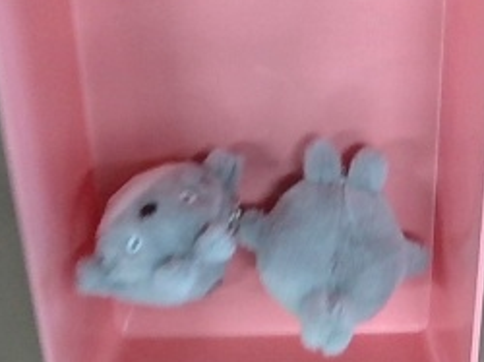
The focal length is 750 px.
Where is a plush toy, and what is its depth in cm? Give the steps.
Pixel: (332, 248)
Edge pixels: (287, 194), (388, 295)
Size in pixels = √((388 - 287)² + (295 - 194)²) = 143 px
True size ≈ 8.7 cm
Depth = focal length × true size / size in pixels = 750 × 8.7 / 143 = 45.6 cm
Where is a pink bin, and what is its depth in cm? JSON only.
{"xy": [254, 6], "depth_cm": 44.1}
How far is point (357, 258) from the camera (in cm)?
44.8
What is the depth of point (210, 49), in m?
0.45
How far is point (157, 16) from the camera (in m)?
0.44
